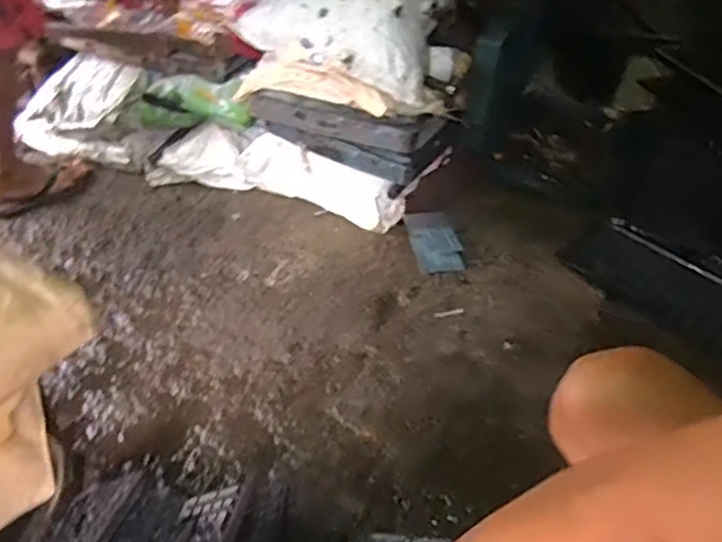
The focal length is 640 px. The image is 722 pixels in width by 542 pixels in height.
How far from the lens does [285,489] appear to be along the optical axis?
917 millimetres

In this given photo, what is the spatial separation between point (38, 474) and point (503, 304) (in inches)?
32.52

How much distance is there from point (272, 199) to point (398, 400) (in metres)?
0.729

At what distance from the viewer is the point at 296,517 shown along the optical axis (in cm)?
89.0

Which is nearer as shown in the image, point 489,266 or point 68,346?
point 68,346

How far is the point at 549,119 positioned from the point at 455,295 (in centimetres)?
72.2

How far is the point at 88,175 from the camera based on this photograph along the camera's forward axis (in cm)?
169.6

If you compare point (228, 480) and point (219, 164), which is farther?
point (219, 164)

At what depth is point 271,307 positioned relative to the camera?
127.1 centimetres

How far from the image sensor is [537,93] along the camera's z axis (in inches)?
67.98

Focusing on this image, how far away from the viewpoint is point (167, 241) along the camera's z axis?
1489 millimetres

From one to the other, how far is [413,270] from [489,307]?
7.65 inches

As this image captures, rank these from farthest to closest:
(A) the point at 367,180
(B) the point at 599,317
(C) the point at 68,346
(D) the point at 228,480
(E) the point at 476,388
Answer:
(A) the point at 367,180 → (B) the point at 599,317 → (E) the point at 476,388 → (D) the point at 228,480 → (C) the point at 68,346

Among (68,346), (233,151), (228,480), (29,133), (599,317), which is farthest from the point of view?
(29,133)

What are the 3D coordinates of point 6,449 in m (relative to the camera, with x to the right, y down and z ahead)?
(-0.447, 0.225, 0.812)

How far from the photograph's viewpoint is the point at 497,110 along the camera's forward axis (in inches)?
67.96

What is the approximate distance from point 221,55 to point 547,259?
0.861m

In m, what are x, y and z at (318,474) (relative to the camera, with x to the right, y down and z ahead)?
(-0.064, 0.305, 0.965)

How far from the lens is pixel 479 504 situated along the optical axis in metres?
0.913

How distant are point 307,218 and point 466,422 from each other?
0.699 meters

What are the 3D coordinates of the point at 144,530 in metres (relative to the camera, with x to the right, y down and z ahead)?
(-0.272, 0.326, 0.808)

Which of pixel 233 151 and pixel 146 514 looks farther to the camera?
pixel 233 151

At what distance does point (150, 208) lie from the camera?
1.581 metres
